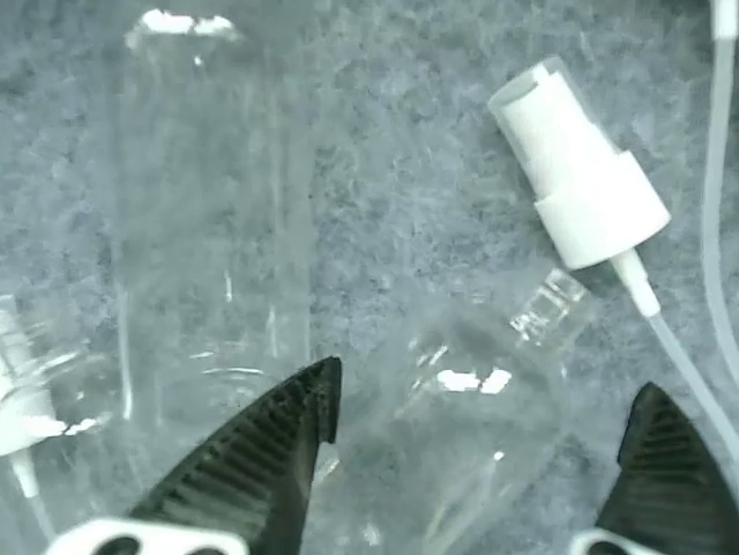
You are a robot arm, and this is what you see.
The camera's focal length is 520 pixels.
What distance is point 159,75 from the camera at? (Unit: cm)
13.7
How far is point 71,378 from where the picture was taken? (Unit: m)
0.155
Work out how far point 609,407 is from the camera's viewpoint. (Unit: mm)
132
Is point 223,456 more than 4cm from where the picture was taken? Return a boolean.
True
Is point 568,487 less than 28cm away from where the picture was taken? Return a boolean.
True
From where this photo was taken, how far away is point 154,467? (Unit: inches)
6.1
